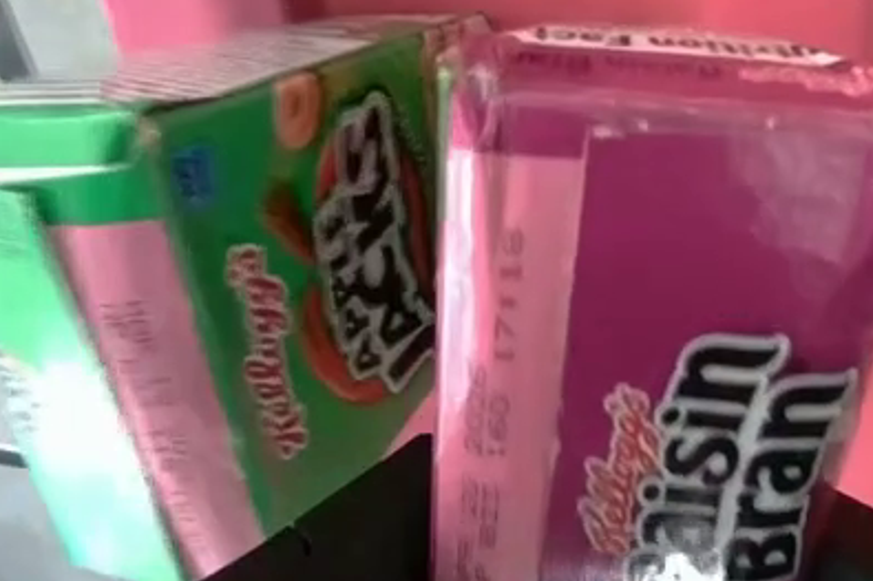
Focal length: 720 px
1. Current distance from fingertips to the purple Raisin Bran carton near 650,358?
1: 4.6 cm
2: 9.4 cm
1
